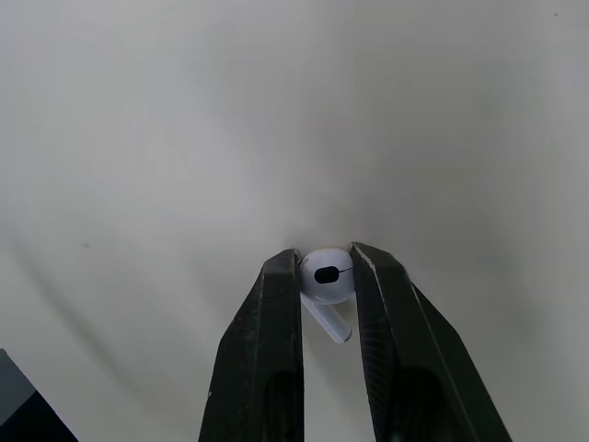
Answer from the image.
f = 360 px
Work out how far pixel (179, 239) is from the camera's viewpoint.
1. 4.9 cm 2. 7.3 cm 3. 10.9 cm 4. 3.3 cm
3. 10.9 cm
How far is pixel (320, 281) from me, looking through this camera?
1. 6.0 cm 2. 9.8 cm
2. 9.8 cm
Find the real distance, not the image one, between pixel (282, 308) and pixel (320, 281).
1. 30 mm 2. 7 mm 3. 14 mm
1. 30 mm
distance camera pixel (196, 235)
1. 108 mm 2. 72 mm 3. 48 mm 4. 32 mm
1. 108 mm
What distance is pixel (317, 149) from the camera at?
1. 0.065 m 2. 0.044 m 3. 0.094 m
3. 0.094 m
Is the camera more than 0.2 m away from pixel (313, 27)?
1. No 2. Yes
1. No
